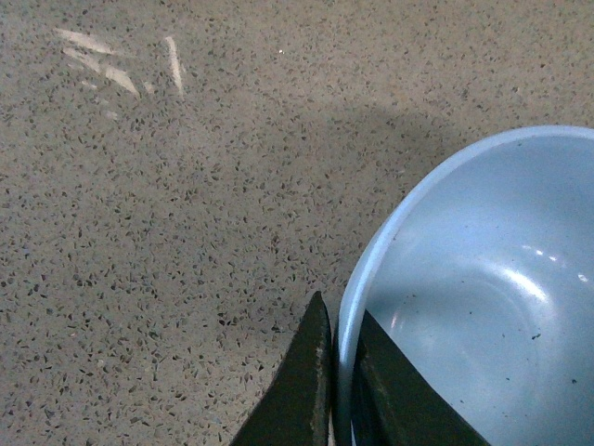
Query: Less than 10 centimeters between the lens and the blue bowl at (x=483, y=308)? Write 1 for yes and 0 for no.
Result: 0
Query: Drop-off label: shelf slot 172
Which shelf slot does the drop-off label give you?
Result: Slot 172
Query: camera-to-point (x=29, y=131) minus camera-to-point (x=524, y=420) in centimetres? Roughly is fine.
Result: 5 centimeters
Query: distance camera point (x=262, y=242)
Measure in centimetres. Roughly is fine.
Result: 17 centimeters
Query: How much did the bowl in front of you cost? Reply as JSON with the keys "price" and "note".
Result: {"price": null, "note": "The photo doesn't show what the bowl cost, so I can't tell."}
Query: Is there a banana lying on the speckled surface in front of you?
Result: No, there is no banana on the surface.
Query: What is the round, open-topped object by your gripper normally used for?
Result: Holding food
